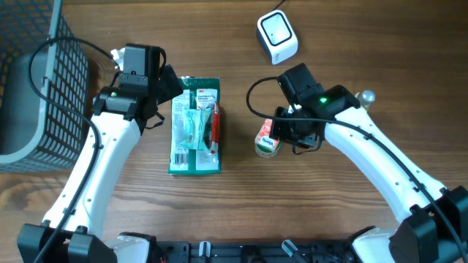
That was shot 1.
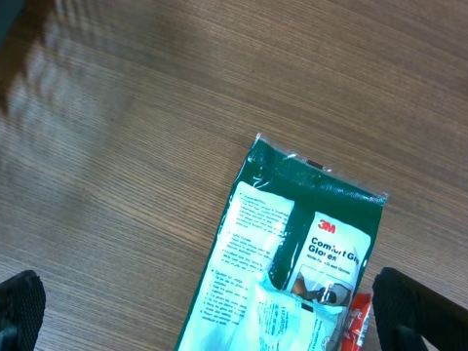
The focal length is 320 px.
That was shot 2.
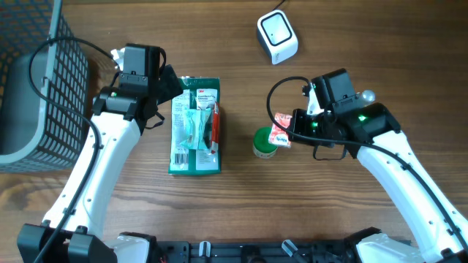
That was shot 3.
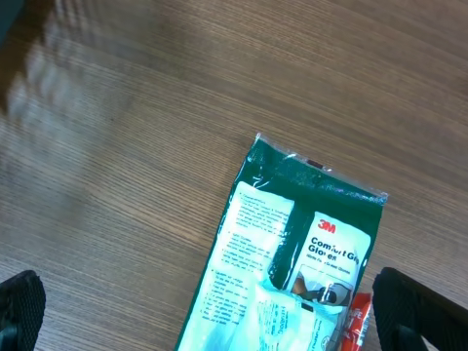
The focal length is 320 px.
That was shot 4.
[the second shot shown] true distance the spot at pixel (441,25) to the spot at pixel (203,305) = 14.8 inches.
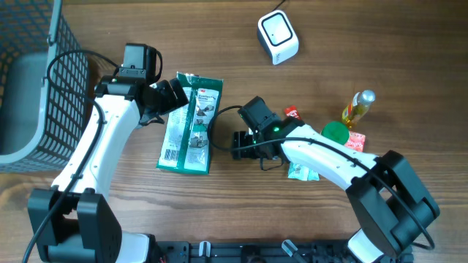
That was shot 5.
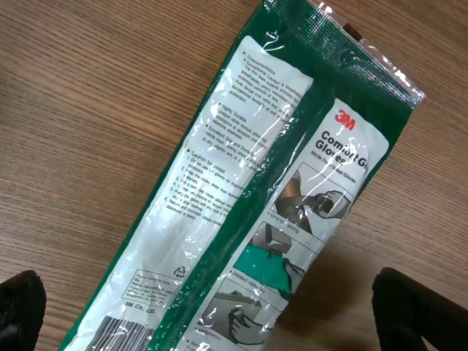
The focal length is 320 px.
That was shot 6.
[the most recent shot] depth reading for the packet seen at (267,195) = 8.3 inches.
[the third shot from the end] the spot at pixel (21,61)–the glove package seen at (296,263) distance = 12.0 inches.
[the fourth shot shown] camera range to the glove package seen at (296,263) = 10.6 inches.
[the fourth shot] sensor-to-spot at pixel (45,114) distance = 10.7 inches.
